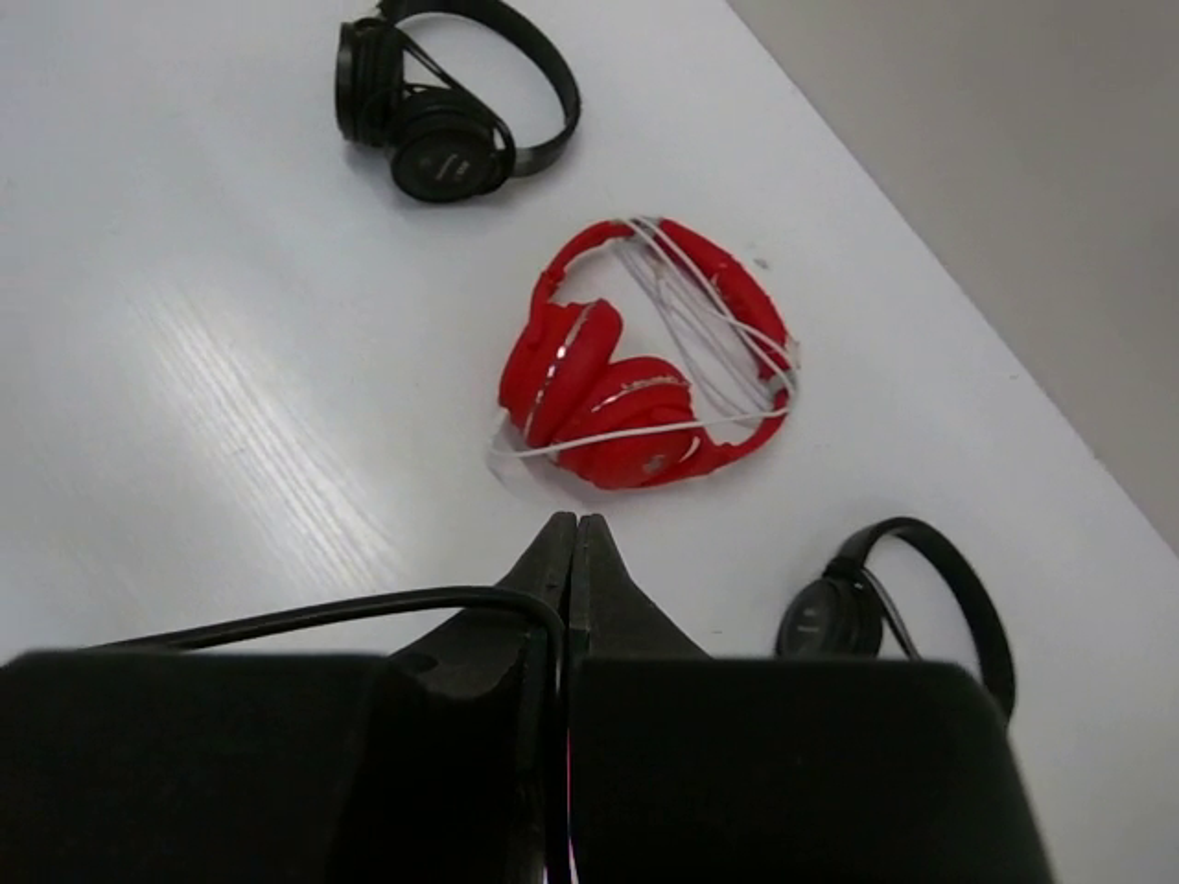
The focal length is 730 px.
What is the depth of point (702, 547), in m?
0.460
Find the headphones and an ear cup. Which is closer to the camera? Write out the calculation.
Headphones: at (455, 151), depth ~ 43.1 cm
Ear cup: at (562, 350), depth ~ 38.6 cm
Comparison: 38.6 < 43.1
Answer: ear cup
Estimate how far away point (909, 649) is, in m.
0.415
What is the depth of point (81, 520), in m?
0.366
